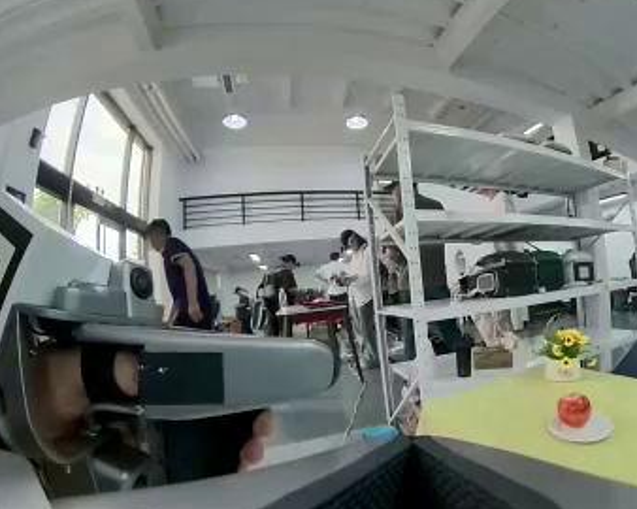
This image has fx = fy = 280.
**Question:** Please verify whether the lens is less than 0.2 ft from the spot at 328,362. True or false?
**Answer:** False

**Question:** Which object lies further away from the lens, the spot at 502,151 or the small white plate seen at 583,434?
**Answer:** The spot at 502,151 is more distant.

**Question:** what depth is the spot at 283,227 at
**Answer:** Roughly 23.5 ft from the viewpoint.

